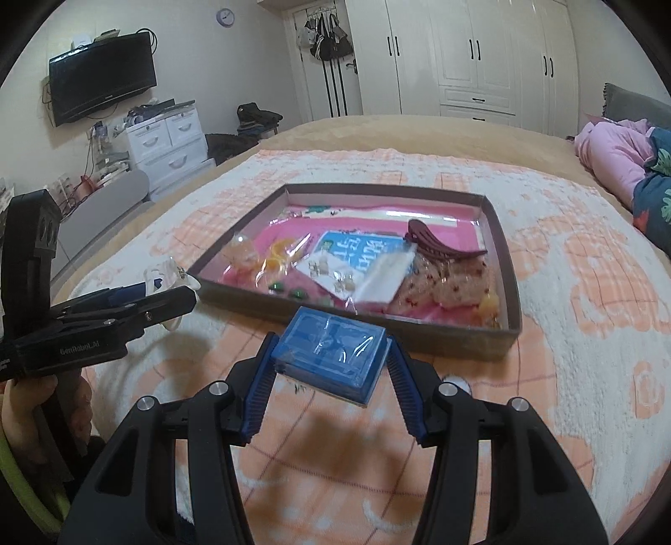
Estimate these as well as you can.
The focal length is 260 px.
Tell me how far it is between the blue box at pixel (x=331, y=350) and the tray at pixel (x=510, y=268).
18.3 centimetres
Now find how far point (x=319, y=201) is from point (x=302, y=248).
13.0 centimetres
Quick one: the blue box at pixel (x=331, y=350) or the tray at pixel (x=510, y=268), which is farther out from the camera?
The tray
